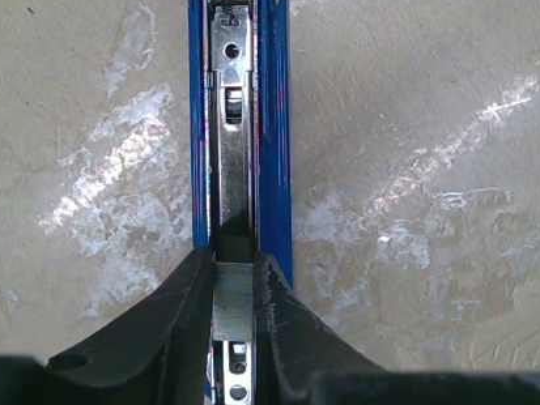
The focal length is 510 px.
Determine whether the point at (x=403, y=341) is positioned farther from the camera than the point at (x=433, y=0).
Yes.
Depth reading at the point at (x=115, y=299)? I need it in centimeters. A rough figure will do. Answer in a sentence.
It's roughly 19 cm from the lens.
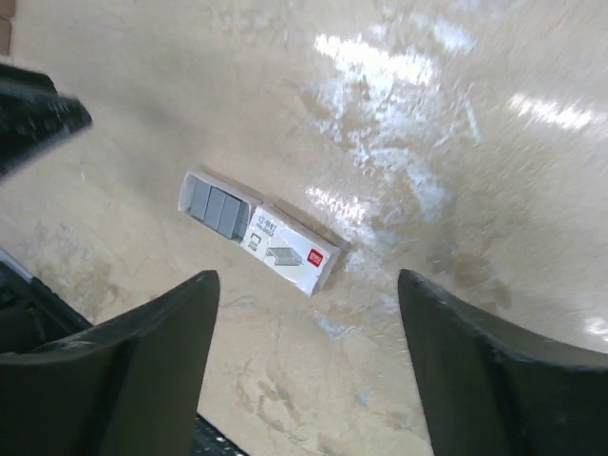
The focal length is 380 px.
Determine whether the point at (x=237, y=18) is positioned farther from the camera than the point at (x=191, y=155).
No.
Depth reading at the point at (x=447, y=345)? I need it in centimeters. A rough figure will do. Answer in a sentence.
It's roughly 10 cm from the lens.
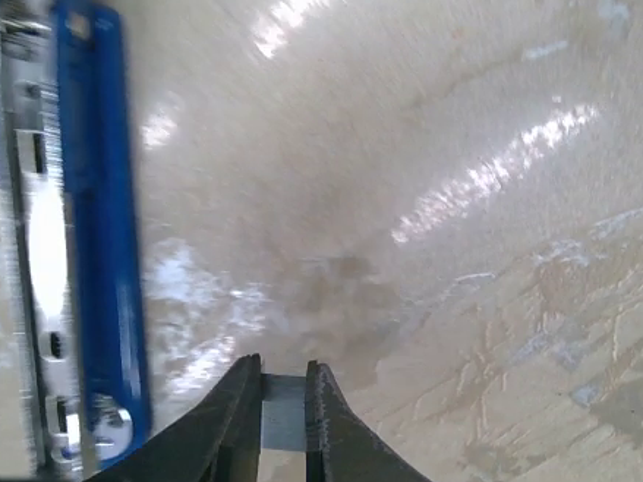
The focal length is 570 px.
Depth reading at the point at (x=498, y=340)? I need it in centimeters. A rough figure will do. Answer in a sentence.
It's roughly 19 cm from the lens.
